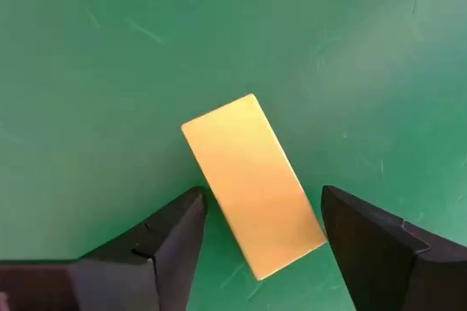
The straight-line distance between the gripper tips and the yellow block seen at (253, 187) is 2.0 cm.
